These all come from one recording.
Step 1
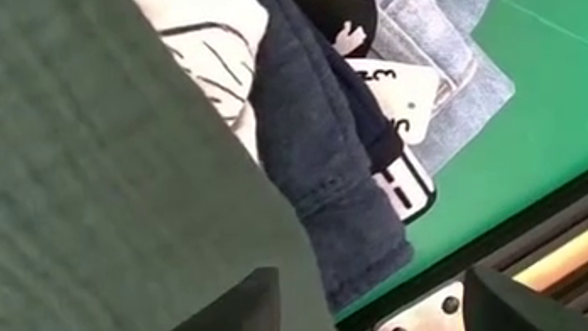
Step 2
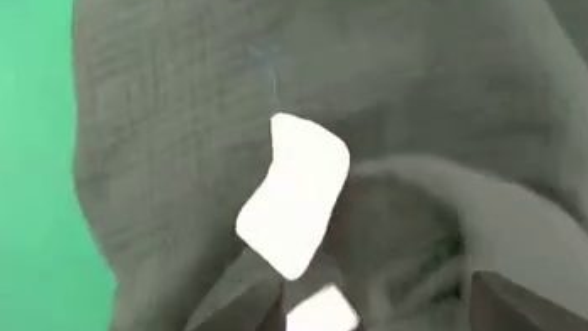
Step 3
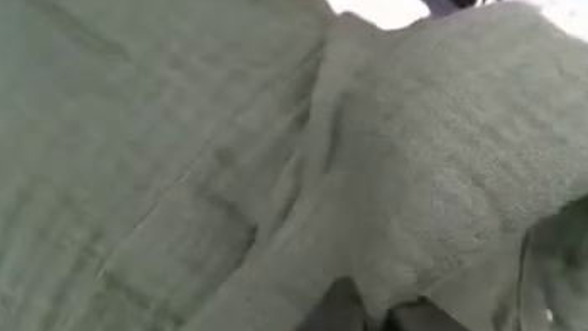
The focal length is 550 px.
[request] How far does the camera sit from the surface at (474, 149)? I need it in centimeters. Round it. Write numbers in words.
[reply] Ten centimetres
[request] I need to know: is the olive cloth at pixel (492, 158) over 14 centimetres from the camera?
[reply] No
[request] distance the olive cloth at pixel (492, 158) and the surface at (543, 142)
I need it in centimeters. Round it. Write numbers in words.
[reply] One centimetre
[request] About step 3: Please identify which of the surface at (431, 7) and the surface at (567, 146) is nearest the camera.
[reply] The surface at (567, 146)
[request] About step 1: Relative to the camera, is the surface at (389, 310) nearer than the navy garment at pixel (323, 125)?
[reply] No
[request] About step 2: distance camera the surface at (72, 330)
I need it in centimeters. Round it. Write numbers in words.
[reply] Thirty-five centimetres
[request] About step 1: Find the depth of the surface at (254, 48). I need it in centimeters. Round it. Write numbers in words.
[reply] Fifteen centimetres
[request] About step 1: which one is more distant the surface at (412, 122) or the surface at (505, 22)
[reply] The surface at (505, 22)
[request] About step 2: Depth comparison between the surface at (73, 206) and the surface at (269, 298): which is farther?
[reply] The surface at (73, 206)
